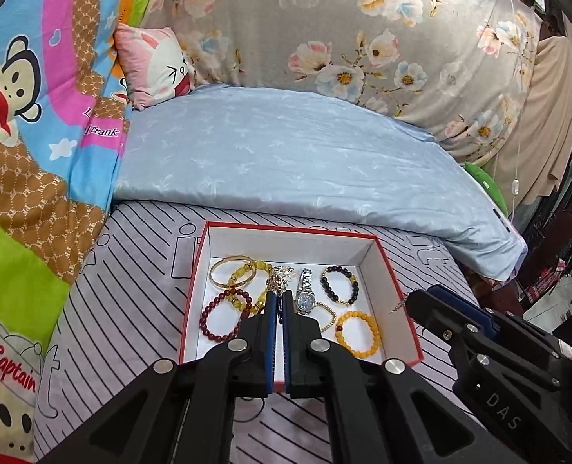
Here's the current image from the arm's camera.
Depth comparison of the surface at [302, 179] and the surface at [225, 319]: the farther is the surface at [302, 179].
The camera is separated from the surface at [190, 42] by 0.740 m.
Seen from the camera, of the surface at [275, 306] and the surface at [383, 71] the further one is the surface at [383, 71].
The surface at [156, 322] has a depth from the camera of 0.233 m.
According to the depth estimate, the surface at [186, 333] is 0.184 m from the camera.
